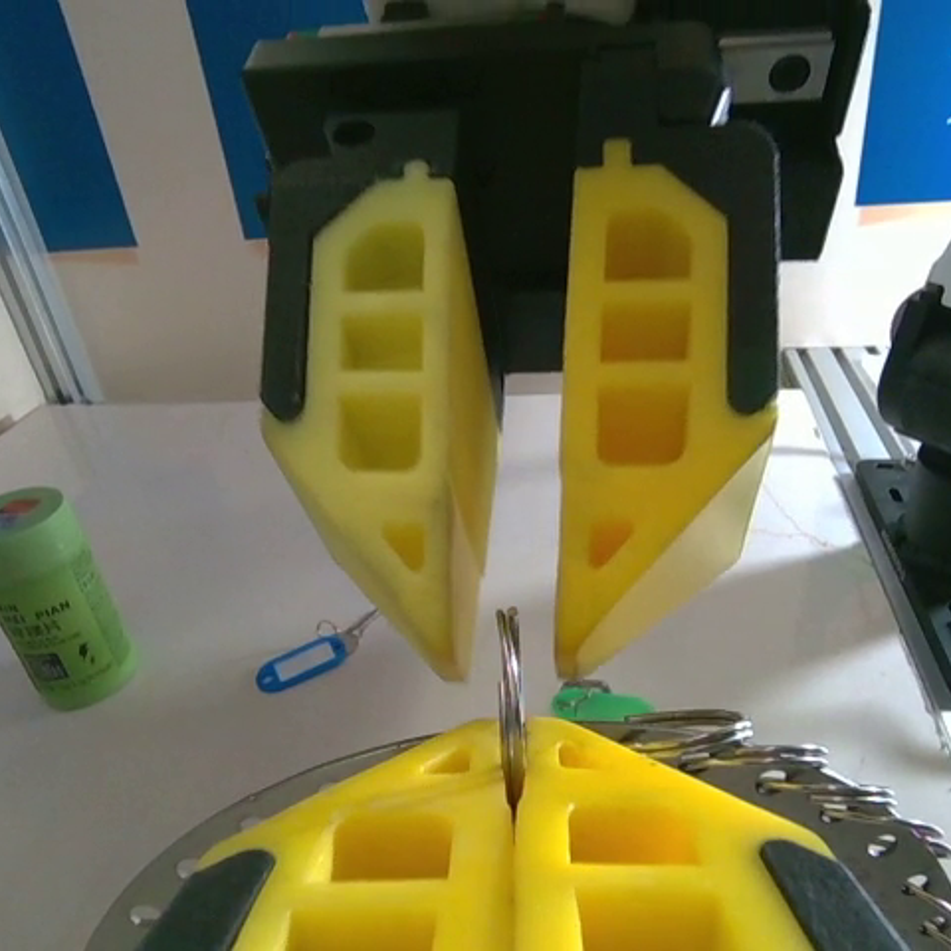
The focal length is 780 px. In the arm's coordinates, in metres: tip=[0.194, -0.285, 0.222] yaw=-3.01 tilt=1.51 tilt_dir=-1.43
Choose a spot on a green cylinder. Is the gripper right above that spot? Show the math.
Green cylinder: pixel (20, 543)
Where the gripper would land: below the picture
Offset right in the picture ≈ -0.237 m
Offset up in the picture ≈ 0.225 m
Picture right, in the arm's axes = (cos(yaw), sin(yaw)) = (cos(-3.01), sin(-3.01)) = (-0.991, -0.131)
Picture up, in the arm's axes = (-sin(yaw), cos(yaw)) = (0.131, -0.991)
Move = offset right × picture right + offset up × picture up = -0.237 × (-0.991, -0.131) + 0.225 × (0.131, -0.991) = (0.264, -0.192) m
Goal = tip + move = (0.194, -0.285) + (0.264, -0.192) = (0.458, -0.477) m
Length of the move = √(0.264² + (-0.192)²) = 0.326 m
Lined up (within 0.02 m)? 0.326 ≥ 0.02, so no
